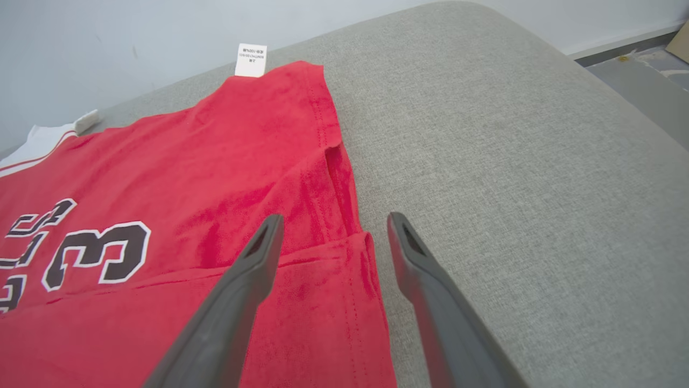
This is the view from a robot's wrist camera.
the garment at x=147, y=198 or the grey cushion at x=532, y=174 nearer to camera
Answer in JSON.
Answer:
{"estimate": "grey cushion"}
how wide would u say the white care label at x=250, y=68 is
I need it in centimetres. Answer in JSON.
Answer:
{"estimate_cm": 2.6}
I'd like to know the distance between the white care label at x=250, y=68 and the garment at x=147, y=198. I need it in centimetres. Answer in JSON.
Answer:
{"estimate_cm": 13.9}
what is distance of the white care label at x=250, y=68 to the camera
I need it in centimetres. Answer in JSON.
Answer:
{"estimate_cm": 23.1}
